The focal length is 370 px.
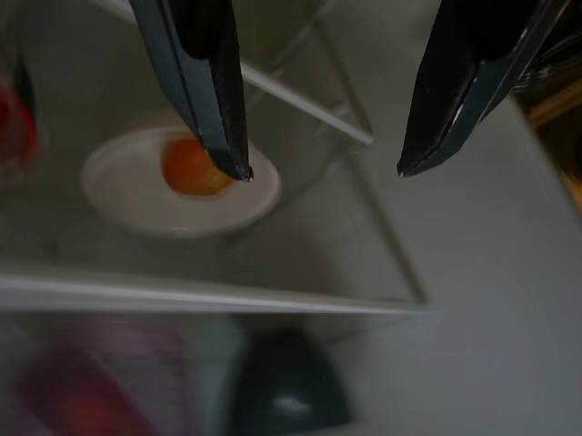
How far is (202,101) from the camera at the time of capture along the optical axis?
7.3 centimetres

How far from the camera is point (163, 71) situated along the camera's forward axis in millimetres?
70

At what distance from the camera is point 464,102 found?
73mm

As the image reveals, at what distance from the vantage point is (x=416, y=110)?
97 mm

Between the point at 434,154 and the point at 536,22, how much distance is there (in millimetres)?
35

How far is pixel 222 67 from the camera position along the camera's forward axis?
73 millimetres

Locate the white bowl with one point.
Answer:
[132,186]

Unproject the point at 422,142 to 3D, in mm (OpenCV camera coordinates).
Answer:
(33, -18, 94)

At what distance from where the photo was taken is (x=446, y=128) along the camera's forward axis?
0.266 ft

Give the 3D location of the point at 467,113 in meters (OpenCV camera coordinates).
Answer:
(0.036, -0.021, 0.076)

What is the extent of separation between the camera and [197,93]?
7.2cm

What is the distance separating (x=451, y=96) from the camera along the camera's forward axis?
0.075m
